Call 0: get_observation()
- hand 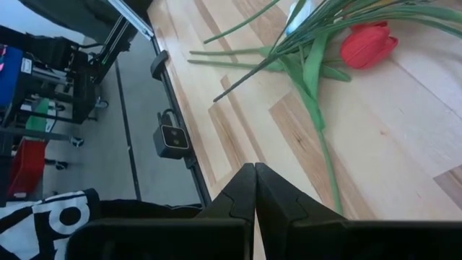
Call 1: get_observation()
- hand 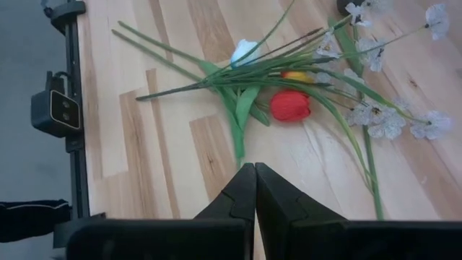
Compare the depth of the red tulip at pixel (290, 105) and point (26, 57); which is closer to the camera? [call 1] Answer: red tulip at pixel (290, 105)
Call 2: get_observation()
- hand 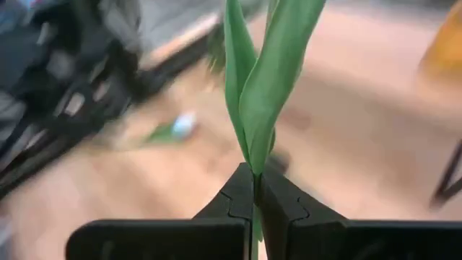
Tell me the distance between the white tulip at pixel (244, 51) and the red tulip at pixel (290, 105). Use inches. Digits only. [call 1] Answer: 3.5
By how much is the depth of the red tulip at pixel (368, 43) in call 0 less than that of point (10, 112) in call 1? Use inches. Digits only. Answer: 46.1
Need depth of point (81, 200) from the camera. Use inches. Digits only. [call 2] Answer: 17.1
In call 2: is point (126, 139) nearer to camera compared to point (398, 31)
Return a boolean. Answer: False
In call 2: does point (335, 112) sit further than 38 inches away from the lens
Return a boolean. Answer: False
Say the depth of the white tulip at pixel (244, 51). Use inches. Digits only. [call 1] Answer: 11.4
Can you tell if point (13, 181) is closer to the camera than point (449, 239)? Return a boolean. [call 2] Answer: False
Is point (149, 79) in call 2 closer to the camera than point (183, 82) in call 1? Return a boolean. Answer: False
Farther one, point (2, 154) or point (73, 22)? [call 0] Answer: point (2, 154)
